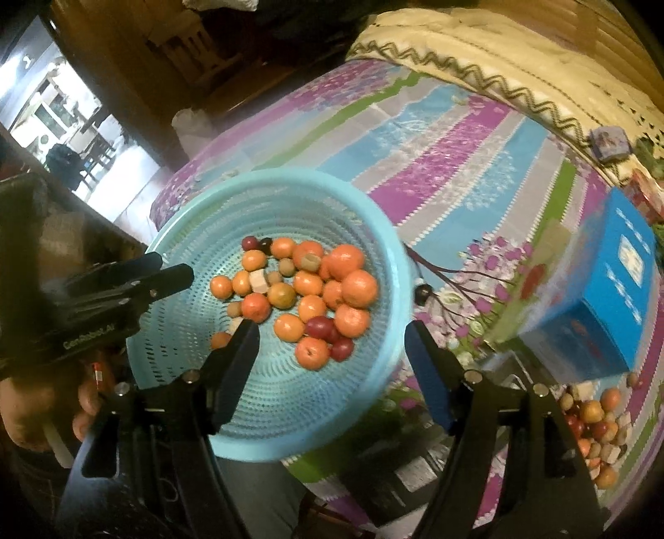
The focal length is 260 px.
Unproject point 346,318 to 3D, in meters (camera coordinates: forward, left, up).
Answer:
(0.284, -0.021, -0.062)

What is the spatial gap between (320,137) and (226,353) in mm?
497

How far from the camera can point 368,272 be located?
0.913 ft

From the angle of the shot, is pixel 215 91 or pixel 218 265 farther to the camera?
pixel 215 91

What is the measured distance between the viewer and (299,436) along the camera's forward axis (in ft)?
0.594

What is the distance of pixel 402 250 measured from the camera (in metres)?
0.242

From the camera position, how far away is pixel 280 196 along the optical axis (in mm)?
345

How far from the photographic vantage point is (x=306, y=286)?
332 millimetres

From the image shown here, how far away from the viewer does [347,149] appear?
45.2 cm

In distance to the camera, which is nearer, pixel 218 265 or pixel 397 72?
pixel 218 265

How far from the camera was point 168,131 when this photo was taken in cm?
106.2

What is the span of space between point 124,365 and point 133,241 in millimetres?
994

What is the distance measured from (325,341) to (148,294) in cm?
21.0

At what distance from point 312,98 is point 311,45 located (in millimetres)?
593

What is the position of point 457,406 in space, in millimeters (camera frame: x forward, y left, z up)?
(64, -41, -45)

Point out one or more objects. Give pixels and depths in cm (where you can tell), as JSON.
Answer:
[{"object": "light blue perforated basket", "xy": [382, 232], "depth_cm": 25.7}, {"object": "blue box", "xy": [601, 290]}]

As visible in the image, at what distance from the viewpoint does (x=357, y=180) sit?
1.359 feet

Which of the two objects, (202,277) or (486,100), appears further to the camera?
(486,100)
